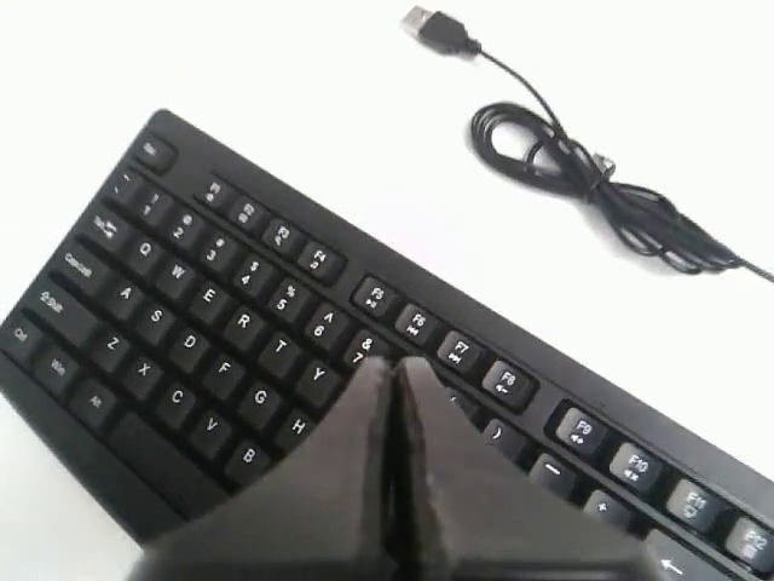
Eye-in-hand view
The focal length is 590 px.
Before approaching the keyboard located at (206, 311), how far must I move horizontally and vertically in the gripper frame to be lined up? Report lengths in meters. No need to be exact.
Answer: 0.07 metres to the left, 0.03 metres down
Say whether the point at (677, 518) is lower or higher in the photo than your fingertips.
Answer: lower
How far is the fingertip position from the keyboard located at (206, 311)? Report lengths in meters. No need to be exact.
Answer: ~0.14 metres
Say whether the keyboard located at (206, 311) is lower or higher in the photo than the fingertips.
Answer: higher
